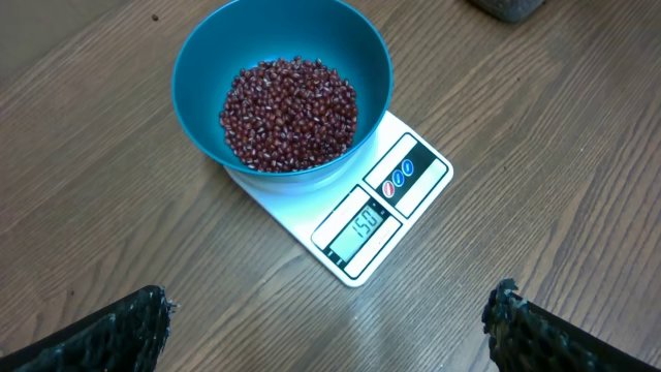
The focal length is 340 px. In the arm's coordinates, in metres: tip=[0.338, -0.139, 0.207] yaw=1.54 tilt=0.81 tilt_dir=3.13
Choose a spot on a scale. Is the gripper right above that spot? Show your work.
Scale: pixel (349, 211)
Where the gripper would land: (334, 308)
Offset right in the image ~ 0.013 m
Offset up in the image ~ 0.082 m
Image right, in the arm's axes = (cos(yaw), sin(yaw)) = (cos(1.54), sin(1.54)) = (0.031, 1.000)
Image up, in the arm's axes = (-sin(yaw), cos(yaw)) = (-1.000, 0.031)
Move = offset right * image right + offset up * image up = 0.013 * (0.031, 1.000) + 0.082 * (-1.000, 0.031) = (-0.082, 0.016) m
Goal = tip + move = (0.338, -0.139) + (-0.082, 0.016) = (0.256, -0.123) m
Length of the move = sqrt((-0.082)**2 + 0.016**2) = 0.084 m
Lined up (within 0.02 m)? 0.084 >= 0.02, so no
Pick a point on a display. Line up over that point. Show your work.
Display: pixel (366, 222)
Where the gripper would land: (334, 308)
Offset right in the image ~ 0.028 m
Offset up in the image ~ 0.073 m
Image right, in the arm's axes = (cos(yaw), sin(yaw)) = (cos(1.54), sin(1.54)) = (0.031, 1.000)
Image up, in the arm's axes = (-sin(yaw), cos(yaw)) = (-1.000, 0.031)
Move = offset right * image right + offset up * image up = 0.028 * (0.031, 1.000) + 0.073 * (-1.000, 0.031) = (-0.072, 0.030) m
Goal = tip + move = (0.338, -0.139) + (-0.072, 0.030) = (0.266, -0.109) m
Length of the move = sqrt((-0.072)**2 + 0.030**2) = 0.078 m
Lined up to begin with (within 0.02 m)? 0.078 >= 0.02, so no
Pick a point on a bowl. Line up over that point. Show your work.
Bowl: pixel (258, 30)
Where the gripper would land: (334, 308)
Offset right in the image ~ -0.069 m
Offset up in the image ~ 0.234 m
Image right, in the arm's axes = (cos(yaw), sin(yaw)) = (cos(1.54), sin(1.54)) = (0.031, 1.000)
Image up, in the arm's axes = (-sin(yaw), cos(yaw)) = (-1.000, 0.031)
Move = offset right * image right + offset up * image up = -0.069 * (0.031, 1.000) + 0.234 * (-1.000, 0.031) = (-0.236, -0.062) m
Goal = tip + move = (0.338, -0.139) + (-0.236, -0.062) = (0.102, -0.201) m
Length of the move = sqrt((-0.236)**2 + (-0.062)**2) = 0.244 m
Lined up to begin with (within 0.02 m)? 0.244 >= 0.02, so no
